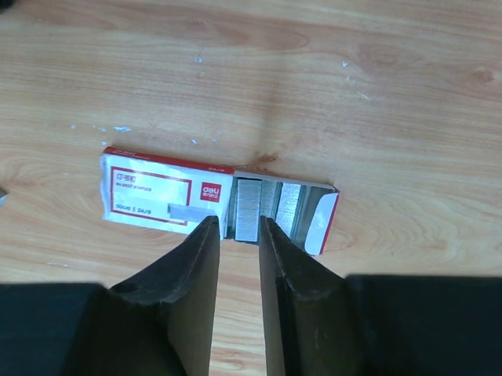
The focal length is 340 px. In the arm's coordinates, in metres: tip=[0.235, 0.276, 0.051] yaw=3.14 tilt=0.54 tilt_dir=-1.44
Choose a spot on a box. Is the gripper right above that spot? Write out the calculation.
Box: at (162, 191)
Where the gripper would land: (232, 203)
Error right in the image ≈ -0.036 m
Error up in the image ≈ 0.007 m
Image right, in the arm's axes = (cos(yaw), sin(yaw)) = (cos(3.14), sin(3.14)) = (-1.000, 0.002)
Image up, in the arm's axes = (-sin(yaw), cos(yaw)) = (-0.002, -1.000)
Move = error right * image right + error up * image up = -0.036 * (-1.000, 0.002) + 0.007 * (-0.002, -1.000) = (0.036, -0.007) m
Goal = tip + move = (0.235, 0.276) + (0.036, -0.007) = (0.271, 0.269) m
Length of the move = sqrt(0.036^2 + (-0.007)^2) = 0.037 m
Lined up (within 0.02 m)? 0.037 >= 0.02, so no
